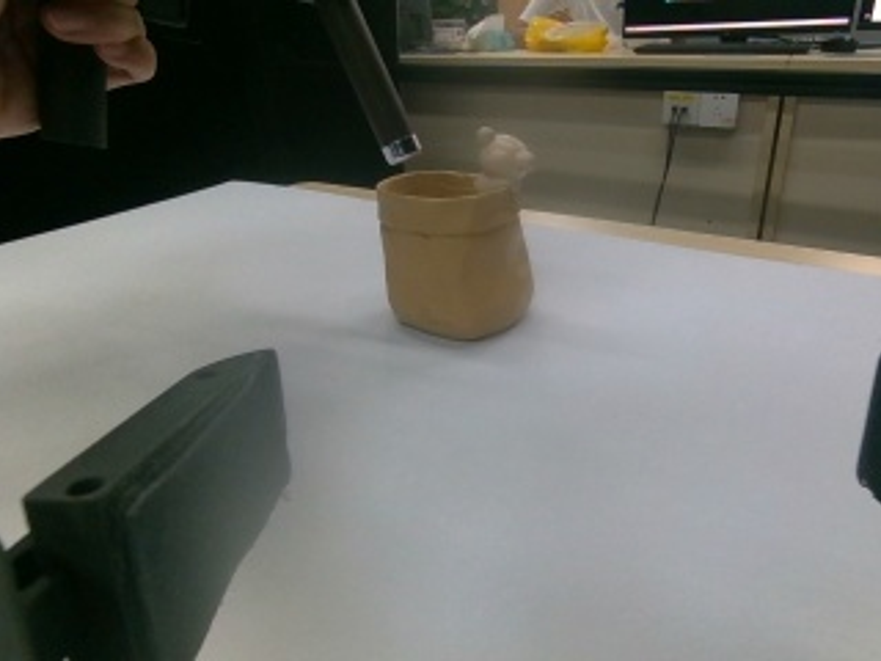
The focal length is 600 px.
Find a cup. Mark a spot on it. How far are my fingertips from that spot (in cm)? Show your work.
Where the fingertips would meet: pixel (564, 364), depth: about 11.2 cm
Cup: pixel (458, 274), depth: about 30.9 cm
Forward = object depth - fingertip depth = 30.9 - 11.2 = 19.7 cm
Right of the fingertips: about -3.9 cm
Down from the fingertips: about -3.5 cm
Straight-line distance = sqrt(forward^2 + right^2 + down^2) = sqrt(19.7^2 + (-3.9)^2 + (-3.5)^2) = 20.4 cm
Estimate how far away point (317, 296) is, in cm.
39.0
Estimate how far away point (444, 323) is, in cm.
32.2
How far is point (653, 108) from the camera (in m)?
1.46
